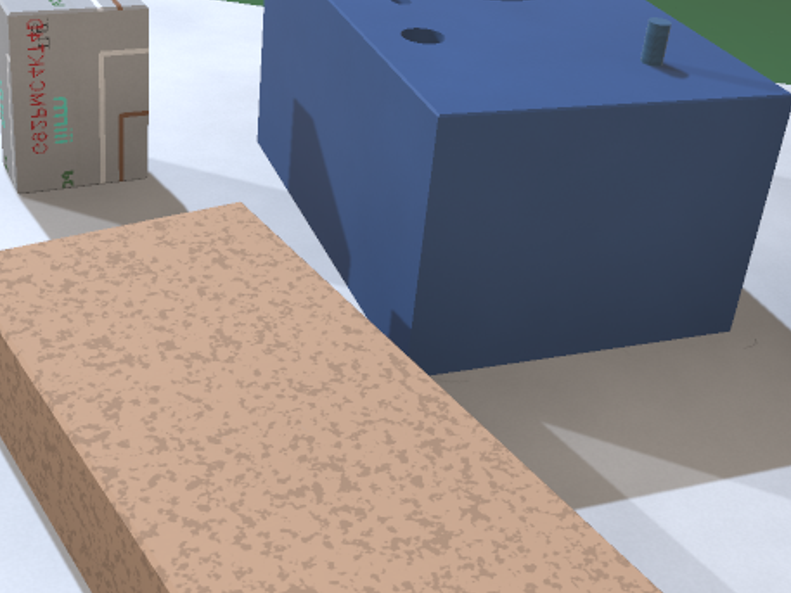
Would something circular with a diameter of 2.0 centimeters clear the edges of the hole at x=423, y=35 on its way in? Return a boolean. false
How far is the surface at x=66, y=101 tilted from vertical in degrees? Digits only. 0
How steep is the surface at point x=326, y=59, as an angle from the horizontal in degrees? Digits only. 90
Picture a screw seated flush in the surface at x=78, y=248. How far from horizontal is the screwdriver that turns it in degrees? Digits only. 90
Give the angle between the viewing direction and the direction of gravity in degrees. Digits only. 58
